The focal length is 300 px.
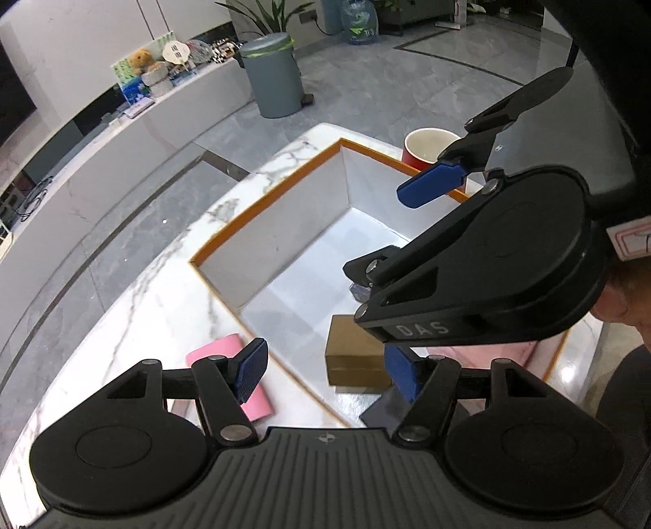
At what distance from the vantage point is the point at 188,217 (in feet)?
3.49

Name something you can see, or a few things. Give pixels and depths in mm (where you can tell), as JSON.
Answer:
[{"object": "red paper cup", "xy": [427, 149], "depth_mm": 347}, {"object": "orange-rimmed white box", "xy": [298, 224], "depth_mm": 345}, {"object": "pink notebook", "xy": [232, 354]}, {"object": "brown box", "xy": [354, 358]}]

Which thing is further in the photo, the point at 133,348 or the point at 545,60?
the point at 545,60

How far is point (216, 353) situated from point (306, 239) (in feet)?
0.57

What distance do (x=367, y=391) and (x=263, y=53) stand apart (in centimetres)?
132.0

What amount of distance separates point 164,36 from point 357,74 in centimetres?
111.5

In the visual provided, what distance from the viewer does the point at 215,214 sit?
0.45 m

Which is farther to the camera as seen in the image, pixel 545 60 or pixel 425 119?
pixel 545 60

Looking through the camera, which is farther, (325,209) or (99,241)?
(99,241)

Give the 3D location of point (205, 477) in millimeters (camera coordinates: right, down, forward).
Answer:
(-24, 41, 47)

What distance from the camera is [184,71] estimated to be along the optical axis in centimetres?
118.9

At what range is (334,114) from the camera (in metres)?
1.27

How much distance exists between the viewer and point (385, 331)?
116 millimetres

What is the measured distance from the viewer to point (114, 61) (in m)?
0.95

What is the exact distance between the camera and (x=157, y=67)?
1048mm

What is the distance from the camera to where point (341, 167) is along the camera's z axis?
345 mm

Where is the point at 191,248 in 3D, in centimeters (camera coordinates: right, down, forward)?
(-19.9, -3.6, 41.9)

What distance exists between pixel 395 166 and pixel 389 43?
2237 mm
